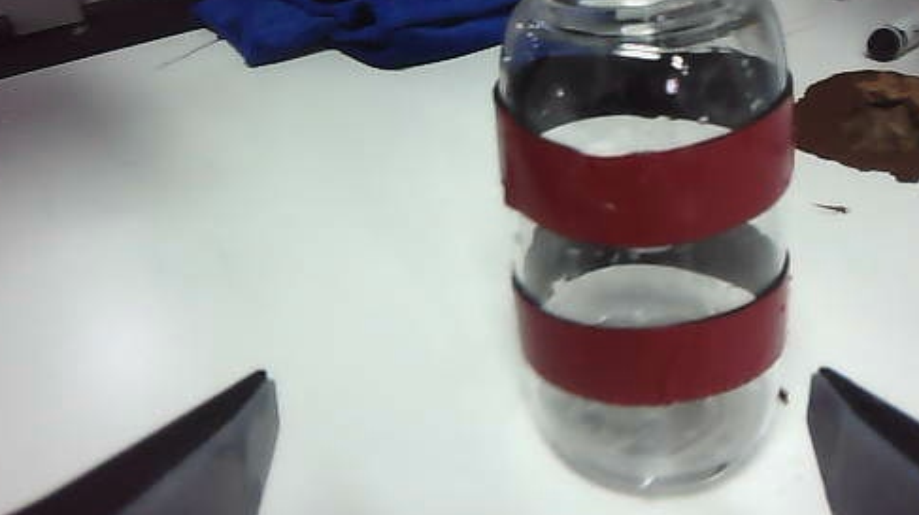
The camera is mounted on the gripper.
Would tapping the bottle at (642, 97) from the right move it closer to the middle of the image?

yes

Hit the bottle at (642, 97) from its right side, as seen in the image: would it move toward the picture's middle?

yes

